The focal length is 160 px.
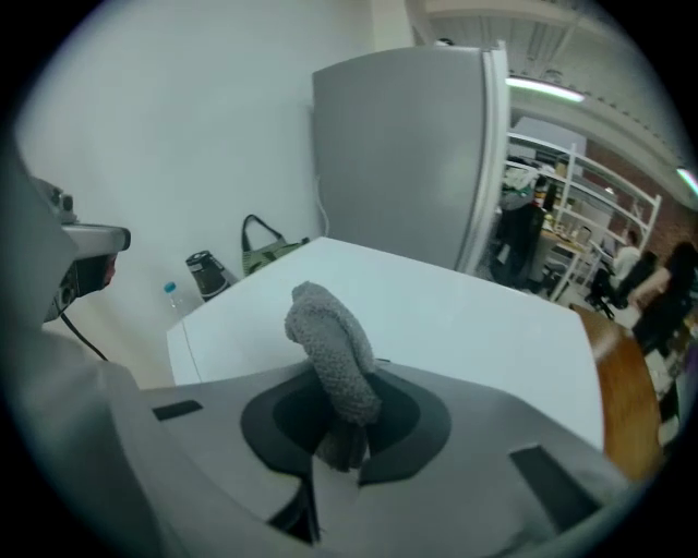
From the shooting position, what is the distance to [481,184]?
33.0 centimetres

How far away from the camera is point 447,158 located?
1.101 feet

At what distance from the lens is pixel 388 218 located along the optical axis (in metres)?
0.513

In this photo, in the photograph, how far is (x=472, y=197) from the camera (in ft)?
1.188

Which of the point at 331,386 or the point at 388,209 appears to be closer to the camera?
the point at 331,386

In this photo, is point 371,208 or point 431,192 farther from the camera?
point 371,208

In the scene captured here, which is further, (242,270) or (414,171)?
(242,270)

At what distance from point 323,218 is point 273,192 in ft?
0.887

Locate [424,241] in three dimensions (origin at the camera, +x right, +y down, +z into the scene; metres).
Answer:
(0.241, -0.119, 0.498)

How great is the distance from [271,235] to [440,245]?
0.590 meters

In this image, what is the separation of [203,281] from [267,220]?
1.006 ft

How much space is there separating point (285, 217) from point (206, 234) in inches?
11.38

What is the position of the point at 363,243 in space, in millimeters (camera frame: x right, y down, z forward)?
(51, -130, 609)

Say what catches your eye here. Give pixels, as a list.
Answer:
- white microwave [468,317]
- grey cloth [328,338]

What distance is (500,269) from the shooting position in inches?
46.11

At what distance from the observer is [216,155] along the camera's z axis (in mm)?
334

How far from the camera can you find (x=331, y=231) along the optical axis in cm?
64.6

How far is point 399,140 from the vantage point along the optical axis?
0.359m
